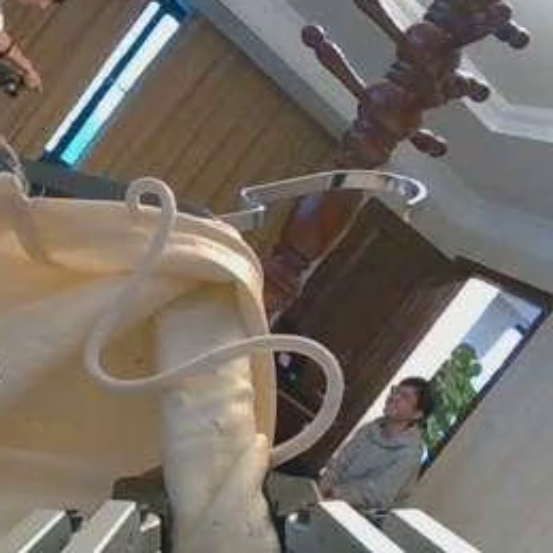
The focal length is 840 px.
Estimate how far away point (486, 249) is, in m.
5.30
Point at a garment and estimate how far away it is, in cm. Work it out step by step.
Location: (375, 468)
Endpoints: (342, 445), (413, 480)
Size in pixels = sqrt((413 - 342)**2 + (480 - 445)**2) = 79 px
Actual size ~ 36.8 cm
Distance = focal length * actual size / size in pixels = 840 * 36.8 / 79 = 391.3 cm
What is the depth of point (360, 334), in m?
5.28
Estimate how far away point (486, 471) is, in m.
4.39
